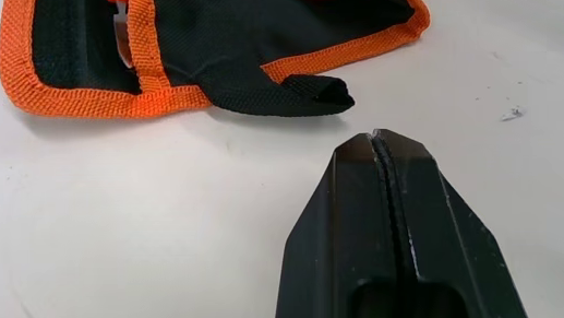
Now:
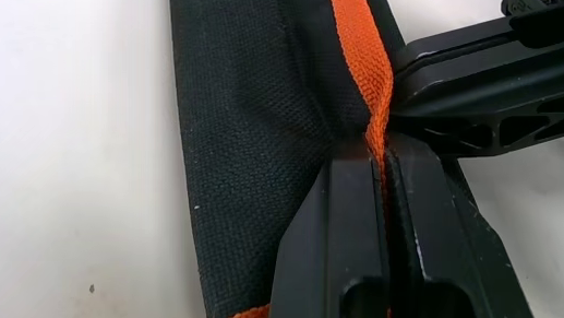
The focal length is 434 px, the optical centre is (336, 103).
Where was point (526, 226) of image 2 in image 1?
out of view
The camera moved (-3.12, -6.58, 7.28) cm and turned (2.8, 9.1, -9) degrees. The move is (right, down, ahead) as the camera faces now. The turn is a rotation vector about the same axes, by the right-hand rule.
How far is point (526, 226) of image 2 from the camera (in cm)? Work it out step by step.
Match in image 1: out of view, so can't triangulate
Estimated depth: about 12.0 cm
